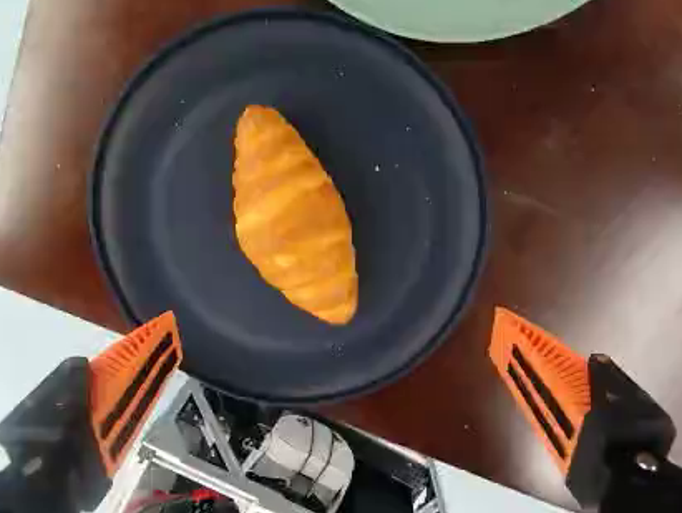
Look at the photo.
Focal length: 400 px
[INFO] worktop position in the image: (584,156)
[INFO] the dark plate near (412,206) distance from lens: 254 millimetres
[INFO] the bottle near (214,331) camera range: Can't see any bottle
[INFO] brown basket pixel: No brown basket in this image
